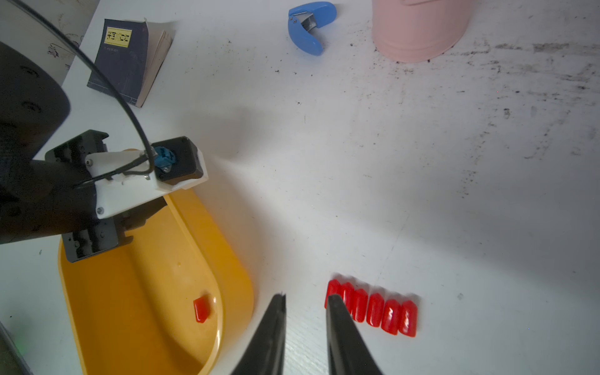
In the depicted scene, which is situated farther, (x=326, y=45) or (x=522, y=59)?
(x=326, y=45)

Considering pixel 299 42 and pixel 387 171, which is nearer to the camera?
pixel 387 171

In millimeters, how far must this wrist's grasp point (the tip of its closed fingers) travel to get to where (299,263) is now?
121

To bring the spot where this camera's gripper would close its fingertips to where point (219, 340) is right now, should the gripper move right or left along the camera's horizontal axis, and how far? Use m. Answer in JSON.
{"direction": "left", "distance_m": 0.061}

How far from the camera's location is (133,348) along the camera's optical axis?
8.68 inches

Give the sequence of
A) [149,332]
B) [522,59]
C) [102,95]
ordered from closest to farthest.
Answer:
[522,59] < [149,332] < [102,95]

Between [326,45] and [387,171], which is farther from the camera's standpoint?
[326,45]

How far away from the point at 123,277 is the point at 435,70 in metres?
0.422

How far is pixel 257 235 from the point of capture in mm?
236

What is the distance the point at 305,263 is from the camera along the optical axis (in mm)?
212

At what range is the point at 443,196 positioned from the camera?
18.4cm

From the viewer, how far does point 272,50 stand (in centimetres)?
28.5

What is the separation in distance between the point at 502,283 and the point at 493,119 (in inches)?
4.99

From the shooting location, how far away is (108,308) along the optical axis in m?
0.233

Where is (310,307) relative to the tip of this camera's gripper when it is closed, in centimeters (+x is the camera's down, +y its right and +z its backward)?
(5.8, 0.9, -10.7)

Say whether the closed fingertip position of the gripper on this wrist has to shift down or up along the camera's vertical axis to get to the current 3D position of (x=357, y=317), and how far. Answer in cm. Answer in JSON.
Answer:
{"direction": "down", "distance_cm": 5.5}

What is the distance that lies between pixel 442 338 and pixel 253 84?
319 mm

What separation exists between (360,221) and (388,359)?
0.353 feet

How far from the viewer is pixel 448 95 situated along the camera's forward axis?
20.0 cm

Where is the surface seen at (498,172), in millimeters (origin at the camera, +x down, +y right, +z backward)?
(-11, 165, -175)

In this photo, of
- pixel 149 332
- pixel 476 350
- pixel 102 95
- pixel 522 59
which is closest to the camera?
pixel 476 350

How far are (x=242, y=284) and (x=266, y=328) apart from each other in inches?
5.90

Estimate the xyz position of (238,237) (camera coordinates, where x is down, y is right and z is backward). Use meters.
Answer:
(0.055, -0.072, -0.244)

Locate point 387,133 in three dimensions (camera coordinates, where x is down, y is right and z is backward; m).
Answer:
(-0.049, 0.087, -0.211)

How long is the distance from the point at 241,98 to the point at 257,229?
0.547ft

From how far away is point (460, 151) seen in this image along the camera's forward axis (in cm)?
18.7

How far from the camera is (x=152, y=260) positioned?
0.279 metres
